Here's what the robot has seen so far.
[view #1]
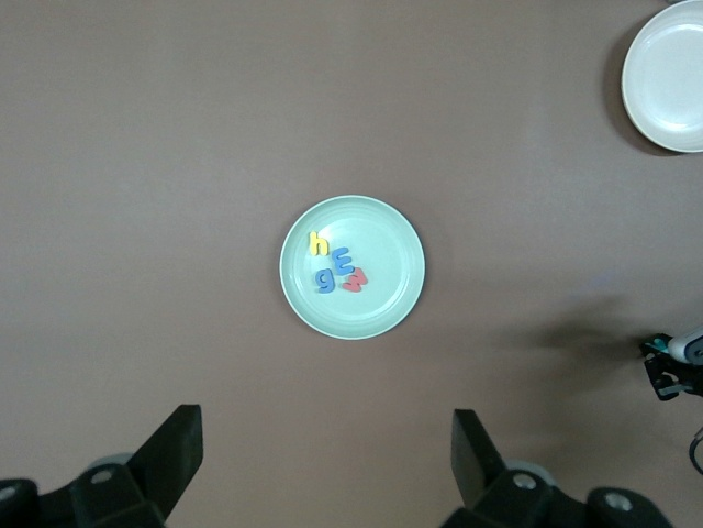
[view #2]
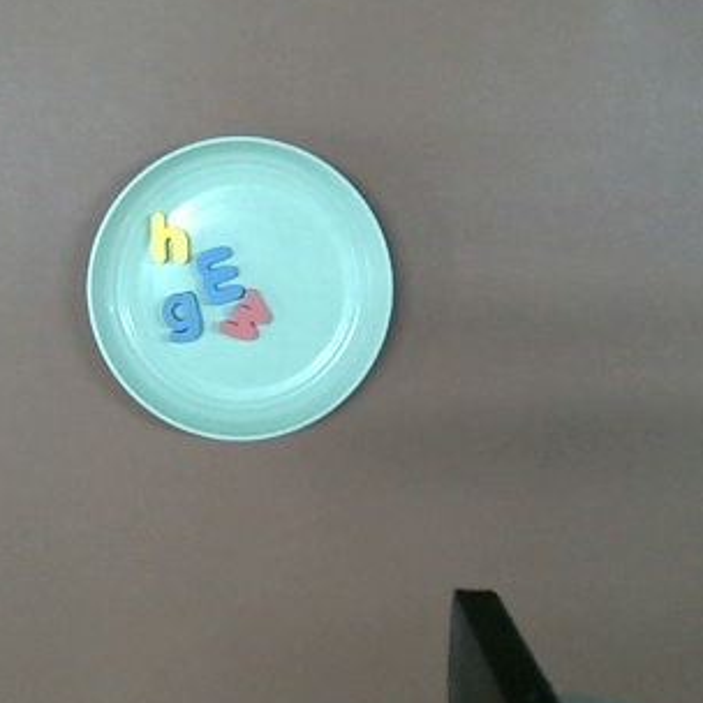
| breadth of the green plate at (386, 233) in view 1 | 20.2cm |
